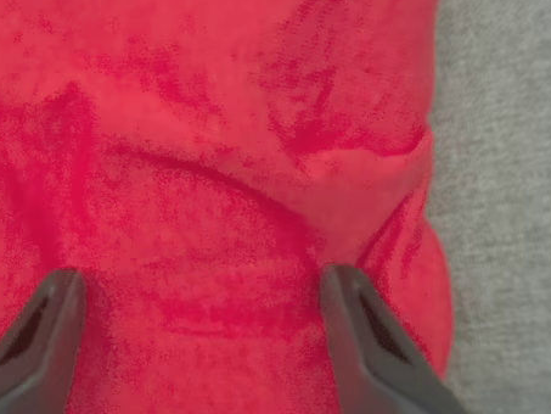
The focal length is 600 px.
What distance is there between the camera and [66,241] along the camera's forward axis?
0.109 meters

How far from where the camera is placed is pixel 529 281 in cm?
10.0

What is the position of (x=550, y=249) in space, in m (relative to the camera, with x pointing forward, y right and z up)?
(0.101, 0.042, -0.007)

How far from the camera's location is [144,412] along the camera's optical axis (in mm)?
100

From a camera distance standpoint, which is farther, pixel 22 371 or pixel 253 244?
pixel 253 244

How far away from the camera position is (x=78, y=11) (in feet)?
0.379

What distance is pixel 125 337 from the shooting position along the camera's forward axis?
104 mm

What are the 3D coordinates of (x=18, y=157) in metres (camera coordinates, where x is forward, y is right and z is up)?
(0.112, -0.050, 0.010)

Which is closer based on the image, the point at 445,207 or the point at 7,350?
the point at 7,350

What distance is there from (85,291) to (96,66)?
0.044 m

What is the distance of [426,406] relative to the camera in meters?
0.078

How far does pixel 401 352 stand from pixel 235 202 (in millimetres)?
37

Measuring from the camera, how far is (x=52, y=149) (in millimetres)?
112

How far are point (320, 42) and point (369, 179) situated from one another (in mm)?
26

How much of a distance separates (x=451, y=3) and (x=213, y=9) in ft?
0.140

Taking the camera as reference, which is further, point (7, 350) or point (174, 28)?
point (174, 28)

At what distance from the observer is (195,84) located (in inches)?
4.25

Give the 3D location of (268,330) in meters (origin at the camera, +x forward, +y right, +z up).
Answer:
(0.103, -0.001, -0.021)

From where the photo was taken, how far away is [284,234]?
0.104 m

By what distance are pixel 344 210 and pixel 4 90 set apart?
6.9 cm

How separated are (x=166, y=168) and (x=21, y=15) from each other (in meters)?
0.046
